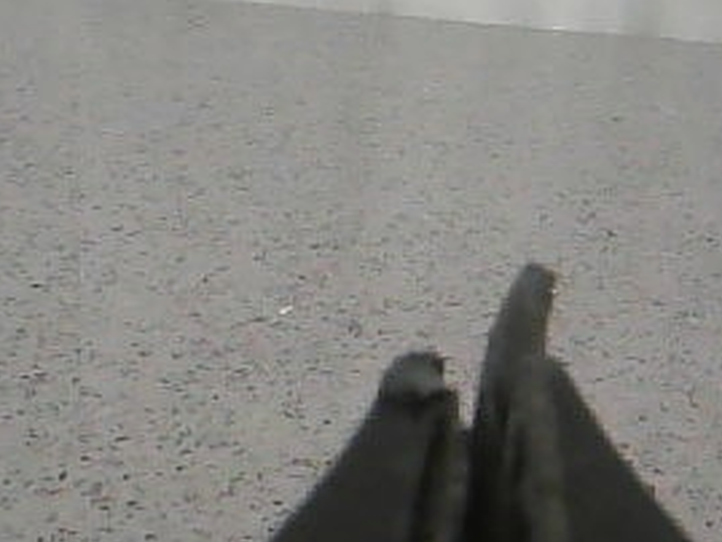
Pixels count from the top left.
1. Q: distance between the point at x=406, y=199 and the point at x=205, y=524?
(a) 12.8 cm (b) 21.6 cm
b
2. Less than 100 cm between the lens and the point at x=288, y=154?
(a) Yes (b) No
a
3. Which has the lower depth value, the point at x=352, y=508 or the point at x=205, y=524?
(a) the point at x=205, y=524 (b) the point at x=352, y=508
b
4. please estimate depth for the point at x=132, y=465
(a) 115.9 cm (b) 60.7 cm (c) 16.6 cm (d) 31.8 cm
d
